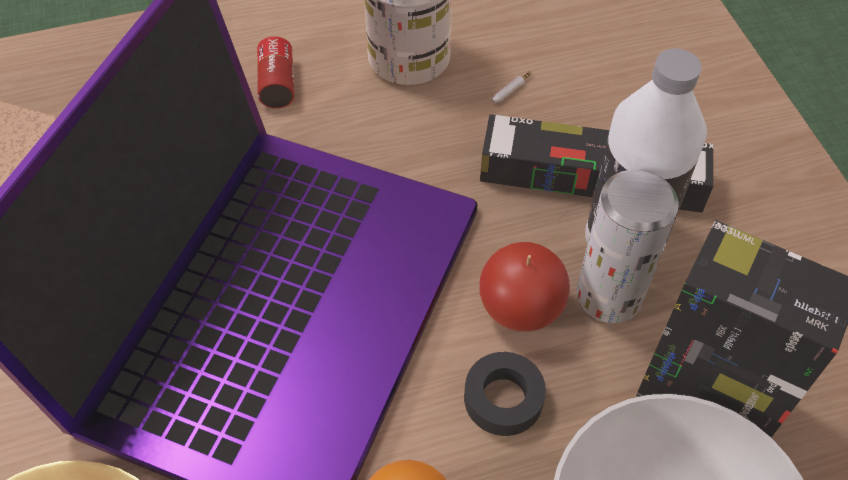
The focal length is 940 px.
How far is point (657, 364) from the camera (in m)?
0.655
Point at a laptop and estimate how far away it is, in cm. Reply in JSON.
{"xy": [212, 270], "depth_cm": 75.3}
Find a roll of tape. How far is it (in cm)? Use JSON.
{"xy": [514, 373], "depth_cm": 70.1}
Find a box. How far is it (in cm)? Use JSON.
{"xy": [750, 328], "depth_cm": 57.1}
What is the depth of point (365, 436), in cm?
67.5
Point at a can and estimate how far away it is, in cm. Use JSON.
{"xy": [625, 244], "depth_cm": 64.9}
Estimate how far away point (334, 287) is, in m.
0.746
